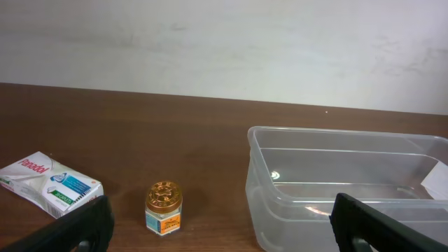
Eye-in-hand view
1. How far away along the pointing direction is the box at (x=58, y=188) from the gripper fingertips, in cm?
12.9 cm
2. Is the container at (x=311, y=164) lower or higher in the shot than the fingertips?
Higher
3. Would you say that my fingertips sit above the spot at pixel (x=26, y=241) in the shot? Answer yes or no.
Yes
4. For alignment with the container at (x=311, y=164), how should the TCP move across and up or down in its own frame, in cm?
Right 13.4 cm, down 13.3 cm
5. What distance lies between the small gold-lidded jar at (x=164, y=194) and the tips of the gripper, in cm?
17.2 cm
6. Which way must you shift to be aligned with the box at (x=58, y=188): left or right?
Left
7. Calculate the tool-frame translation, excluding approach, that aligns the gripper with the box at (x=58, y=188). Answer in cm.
Left 19.1 cm, down 10.6 cm
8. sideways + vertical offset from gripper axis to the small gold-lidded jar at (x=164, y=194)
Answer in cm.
Left 6.6 cm, down 10.5 cm
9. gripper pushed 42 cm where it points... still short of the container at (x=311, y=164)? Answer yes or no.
No
